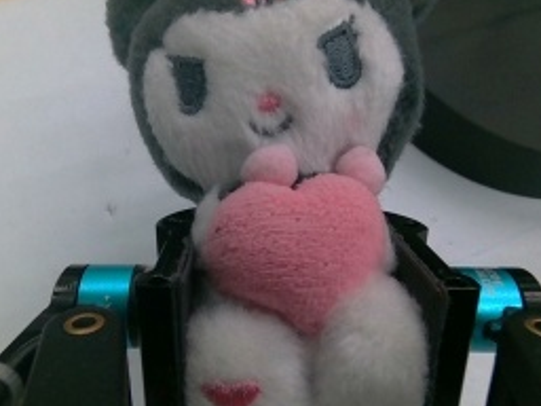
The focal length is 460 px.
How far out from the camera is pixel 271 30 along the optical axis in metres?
0.067

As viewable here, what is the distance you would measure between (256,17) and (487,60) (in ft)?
0.626

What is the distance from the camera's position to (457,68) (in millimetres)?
219

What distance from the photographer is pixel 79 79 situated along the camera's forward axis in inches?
8.09

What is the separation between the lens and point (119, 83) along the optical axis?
20.6cm

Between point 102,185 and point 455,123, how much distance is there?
138 millimetres

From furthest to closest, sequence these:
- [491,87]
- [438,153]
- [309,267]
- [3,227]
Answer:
[491,87]
[438,153]
[3,227]
[309,267]

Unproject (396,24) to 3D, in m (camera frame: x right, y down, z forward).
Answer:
(0.019, -0.027, 0.073)

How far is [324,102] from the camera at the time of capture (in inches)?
2.73

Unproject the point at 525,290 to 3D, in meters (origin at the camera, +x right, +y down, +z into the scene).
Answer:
(0.041, 0.014, 0.075)

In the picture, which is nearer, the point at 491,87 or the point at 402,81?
the point at 402,81

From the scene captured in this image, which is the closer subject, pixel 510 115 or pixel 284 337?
pixel 284 337

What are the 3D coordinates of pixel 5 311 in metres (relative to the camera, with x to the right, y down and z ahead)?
(-0.094, 0.039, 0.155)

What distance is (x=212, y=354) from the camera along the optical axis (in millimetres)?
67

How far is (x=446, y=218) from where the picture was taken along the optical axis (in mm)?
185

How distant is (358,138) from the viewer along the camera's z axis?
0.238ft

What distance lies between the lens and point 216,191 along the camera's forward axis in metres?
0.071

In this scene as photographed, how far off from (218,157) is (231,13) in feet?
0.069

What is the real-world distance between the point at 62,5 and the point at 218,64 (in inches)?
8.01

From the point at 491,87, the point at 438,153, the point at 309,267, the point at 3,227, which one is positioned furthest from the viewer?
the point at 491,87

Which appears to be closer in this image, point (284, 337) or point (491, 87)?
point (284, 337)
